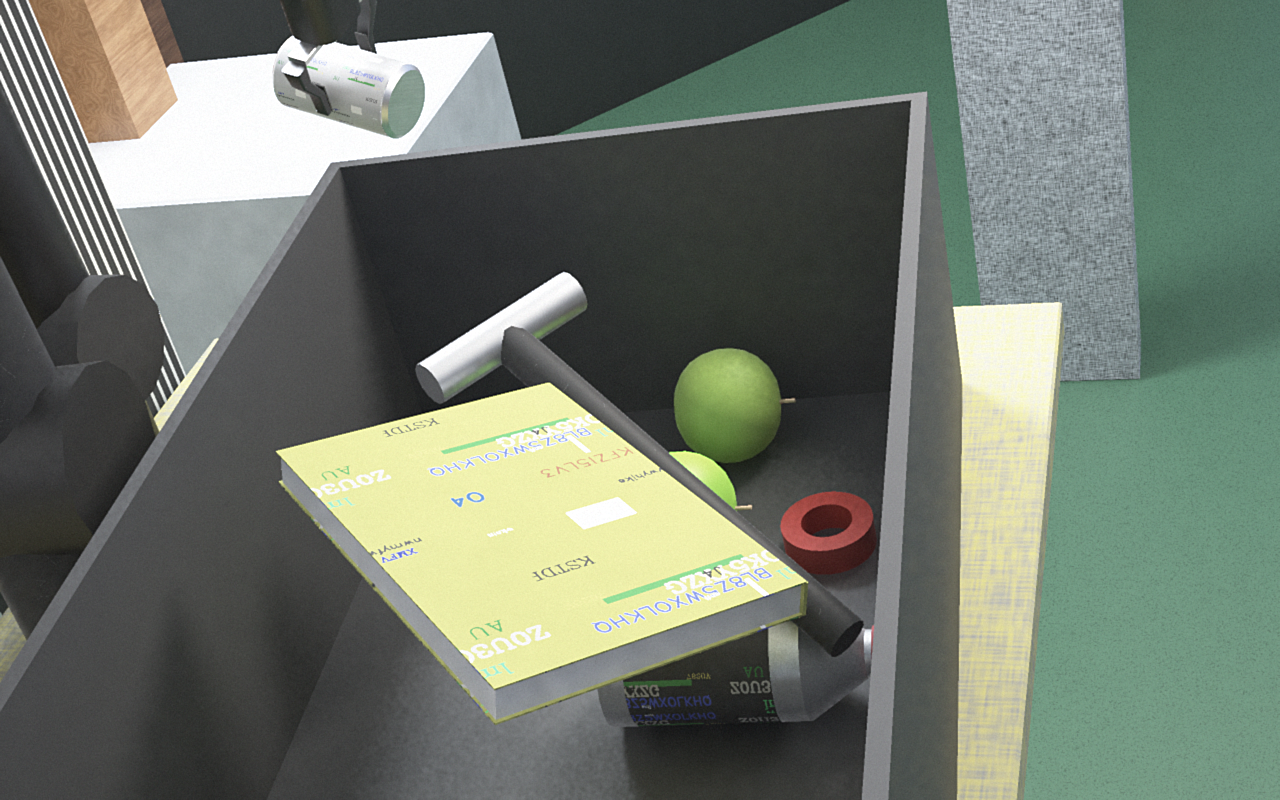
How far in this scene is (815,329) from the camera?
1181 mm

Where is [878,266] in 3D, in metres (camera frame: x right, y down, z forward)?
(0.157, -0.088, 1.145)

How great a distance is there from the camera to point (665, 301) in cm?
118.7

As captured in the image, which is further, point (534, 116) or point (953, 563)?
point (534, 116)

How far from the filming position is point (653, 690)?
93.8 cm

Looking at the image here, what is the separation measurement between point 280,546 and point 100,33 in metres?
1.27

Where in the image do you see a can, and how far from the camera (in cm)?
[357,88], 148.2 cm

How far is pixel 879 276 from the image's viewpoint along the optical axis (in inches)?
45.23

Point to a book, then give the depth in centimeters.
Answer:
(536, 547), 83.7 centimeters

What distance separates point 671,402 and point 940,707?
0.44 metres

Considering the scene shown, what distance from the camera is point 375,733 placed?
3.357 feet

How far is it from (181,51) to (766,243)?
91.35 inches

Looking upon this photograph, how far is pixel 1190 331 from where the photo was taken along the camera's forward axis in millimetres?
2645

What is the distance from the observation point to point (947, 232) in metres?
3.03

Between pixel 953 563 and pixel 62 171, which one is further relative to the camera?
pixel 62 171

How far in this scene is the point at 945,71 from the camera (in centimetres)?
356.6

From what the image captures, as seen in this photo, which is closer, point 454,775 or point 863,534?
point 454,775

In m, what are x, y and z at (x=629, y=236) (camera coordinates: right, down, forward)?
(-0.007, -0.109, 1.161)

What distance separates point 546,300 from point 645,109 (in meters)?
2.74
